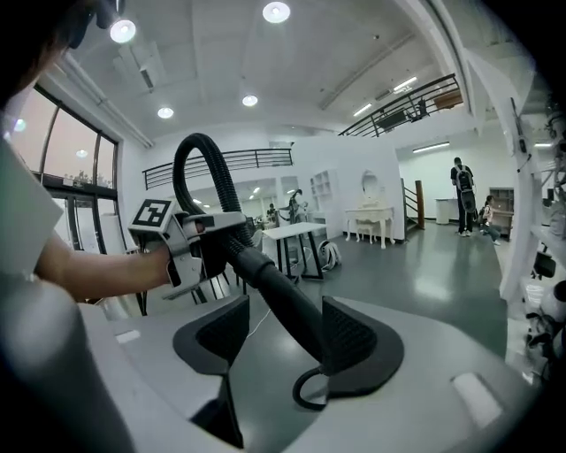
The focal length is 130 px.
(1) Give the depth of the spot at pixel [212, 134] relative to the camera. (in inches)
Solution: 171.6 in.
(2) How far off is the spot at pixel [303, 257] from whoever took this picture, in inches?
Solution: 83.8 in.
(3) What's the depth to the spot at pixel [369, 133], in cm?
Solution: 359.3 cm.
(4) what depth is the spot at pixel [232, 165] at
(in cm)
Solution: 477.3 cm.
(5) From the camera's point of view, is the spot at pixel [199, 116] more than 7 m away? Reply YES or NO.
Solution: NO.
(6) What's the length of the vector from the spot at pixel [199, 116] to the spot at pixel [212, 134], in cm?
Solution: 95.9 cm.
